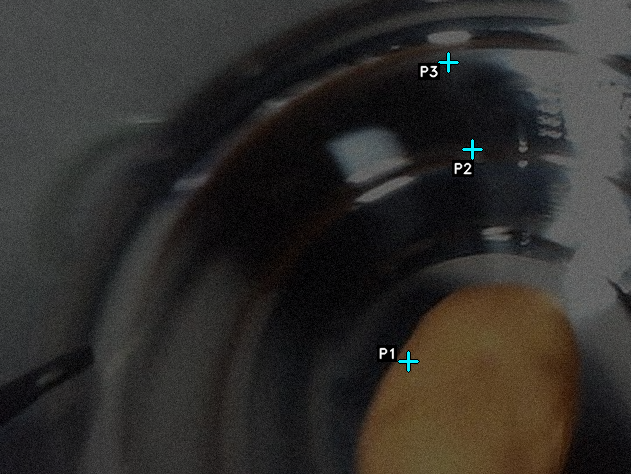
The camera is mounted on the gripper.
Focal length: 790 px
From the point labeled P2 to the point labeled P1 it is 81 mm.
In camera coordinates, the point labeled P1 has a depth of 249 mm.
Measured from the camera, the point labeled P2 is 277 mm away.
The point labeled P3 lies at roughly 252 mm from the camera.
